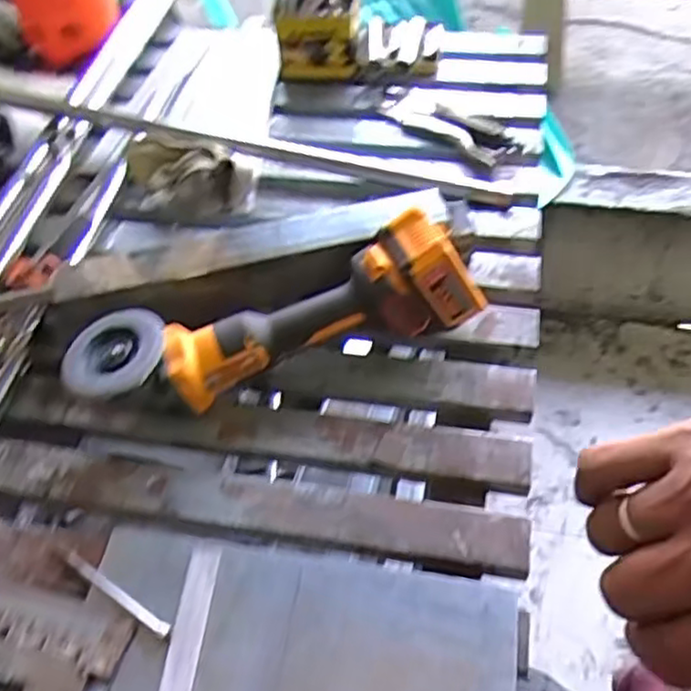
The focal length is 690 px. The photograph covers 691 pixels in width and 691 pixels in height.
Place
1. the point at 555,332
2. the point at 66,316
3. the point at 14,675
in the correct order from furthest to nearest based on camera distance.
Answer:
the point at 555,332 > the point at 66,316 > the point at 14,675

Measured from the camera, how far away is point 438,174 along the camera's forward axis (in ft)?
2.740

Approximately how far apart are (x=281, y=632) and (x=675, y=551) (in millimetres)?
362

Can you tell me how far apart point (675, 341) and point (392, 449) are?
1314mm

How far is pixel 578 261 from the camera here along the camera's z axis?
164.0 cm

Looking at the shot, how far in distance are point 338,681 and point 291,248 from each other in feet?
1.289

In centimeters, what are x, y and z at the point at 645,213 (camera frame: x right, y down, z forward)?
(64.8, -28.4, 148.8)

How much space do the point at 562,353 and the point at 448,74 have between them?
0.935 metres

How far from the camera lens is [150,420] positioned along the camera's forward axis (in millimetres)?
646

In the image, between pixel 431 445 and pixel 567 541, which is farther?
pixel 567 541

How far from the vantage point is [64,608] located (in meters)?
0.554

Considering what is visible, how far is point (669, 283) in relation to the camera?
5.318ft

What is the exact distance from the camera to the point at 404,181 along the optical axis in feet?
2.735

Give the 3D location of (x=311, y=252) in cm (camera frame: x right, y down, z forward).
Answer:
(-3.4, -9.3, 69.0)

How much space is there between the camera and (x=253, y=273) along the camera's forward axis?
70.4 centimetres

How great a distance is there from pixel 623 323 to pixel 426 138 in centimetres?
106.1

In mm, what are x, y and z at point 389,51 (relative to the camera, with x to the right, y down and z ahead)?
(66, -438, 1028)

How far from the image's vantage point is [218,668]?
0.521m

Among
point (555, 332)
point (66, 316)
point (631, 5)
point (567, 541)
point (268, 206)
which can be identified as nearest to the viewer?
point (66, 316)

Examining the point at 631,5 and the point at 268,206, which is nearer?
the point at 268,206

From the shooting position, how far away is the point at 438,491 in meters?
0.615

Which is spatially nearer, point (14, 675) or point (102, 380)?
point (14, 675)

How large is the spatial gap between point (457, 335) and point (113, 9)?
749 mm
